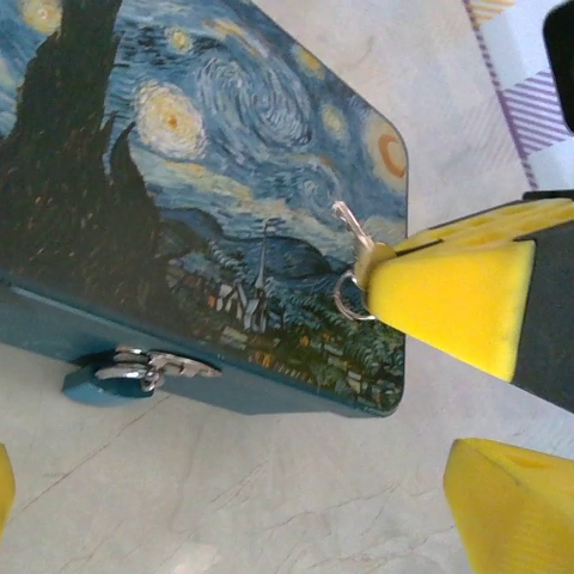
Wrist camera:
The padlock at <133, 371> sideways from the fingers: how far? Measure in cm. Roughly is fine. Digits only. Positive means left. 3
Along the line the hand is pointing, how far ahead of the fingertips does the tin at <207, 156> lie? Measure in cm. Roughly is fine. Digits only. 7
Within 2 cm, is the end effector aimed at the tin at <207, 156>? Yes or no? No.
